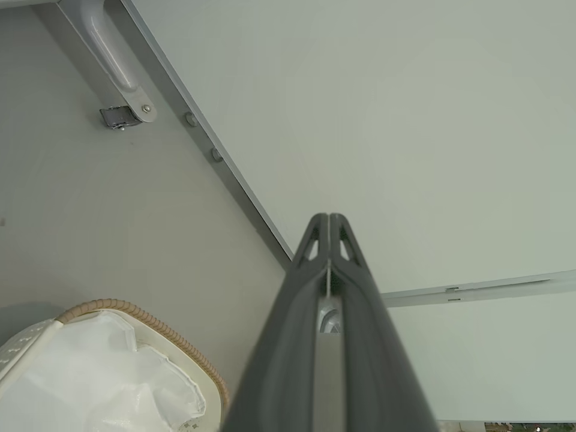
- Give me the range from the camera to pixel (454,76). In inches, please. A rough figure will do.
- 18in
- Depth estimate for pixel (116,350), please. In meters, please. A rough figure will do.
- 0.41m
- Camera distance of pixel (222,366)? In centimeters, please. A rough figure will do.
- 66cm
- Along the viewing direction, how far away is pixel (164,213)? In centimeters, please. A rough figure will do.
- 62cm
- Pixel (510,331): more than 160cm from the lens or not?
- no
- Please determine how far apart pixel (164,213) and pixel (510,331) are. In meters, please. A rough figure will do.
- 1.03m
